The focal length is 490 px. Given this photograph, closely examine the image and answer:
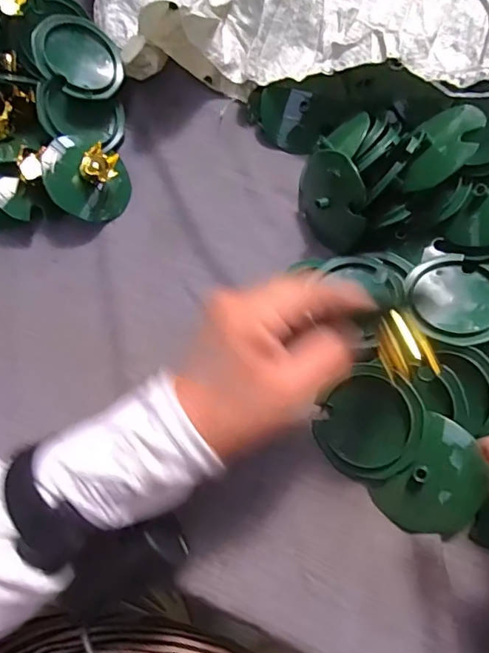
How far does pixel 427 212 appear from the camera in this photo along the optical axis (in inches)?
15.26

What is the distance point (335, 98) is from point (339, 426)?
296 millimetres

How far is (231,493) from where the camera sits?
13.54 inches

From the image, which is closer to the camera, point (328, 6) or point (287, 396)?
point (287, 396)

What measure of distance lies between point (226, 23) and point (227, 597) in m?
0.486

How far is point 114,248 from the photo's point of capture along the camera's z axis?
1.378 feet

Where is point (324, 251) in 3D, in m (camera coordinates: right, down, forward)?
(0.067, -0.063, 0.415)

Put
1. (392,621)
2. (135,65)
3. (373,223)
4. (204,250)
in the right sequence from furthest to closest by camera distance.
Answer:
(135,65)
(204,250)
(373,223)
(392,621)

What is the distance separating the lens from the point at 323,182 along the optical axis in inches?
16.19

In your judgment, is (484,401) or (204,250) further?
(204,250)

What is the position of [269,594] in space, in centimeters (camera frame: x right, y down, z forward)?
(1.6, 17.5, 32.5)

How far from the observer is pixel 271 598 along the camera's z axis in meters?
0.324

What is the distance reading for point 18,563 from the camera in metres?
0.247

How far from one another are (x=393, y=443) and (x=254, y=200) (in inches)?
9.23

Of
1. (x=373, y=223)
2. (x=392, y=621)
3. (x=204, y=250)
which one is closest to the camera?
(x=392, y=621)

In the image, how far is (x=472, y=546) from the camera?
332 millimetres

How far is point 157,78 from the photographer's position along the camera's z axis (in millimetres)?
487

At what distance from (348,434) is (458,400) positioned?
0.077m

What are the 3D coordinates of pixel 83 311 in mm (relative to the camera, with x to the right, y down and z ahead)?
(-133, -13, 407)

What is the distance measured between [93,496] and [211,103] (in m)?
0.382

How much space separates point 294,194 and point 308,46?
0.130 meters

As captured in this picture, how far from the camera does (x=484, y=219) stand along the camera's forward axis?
427 mm

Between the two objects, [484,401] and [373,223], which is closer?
[484,401]
